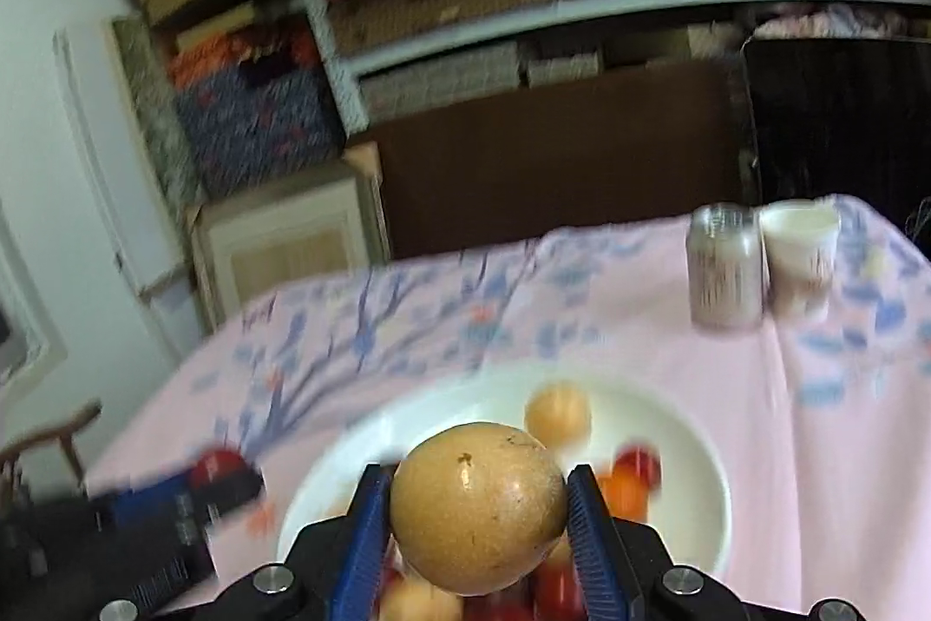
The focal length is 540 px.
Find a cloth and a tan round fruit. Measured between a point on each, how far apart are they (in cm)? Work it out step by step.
Cloth: pixel (903, 474), depth ≈ 23.0 cm
Tan round fruit: pixel (479, 505), depth ≈ 9.9 cm
Offset across the image ≈ 24.8 cm
Depth offset = 23.0 − 9.9 = 13.1 cm
Total distance = √(offset across the image² + depth offset²) = √(24.8² + 13.1²) = 28.0 cm
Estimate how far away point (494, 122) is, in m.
1.12
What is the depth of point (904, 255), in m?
0.40
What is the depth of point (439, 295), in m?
0.59
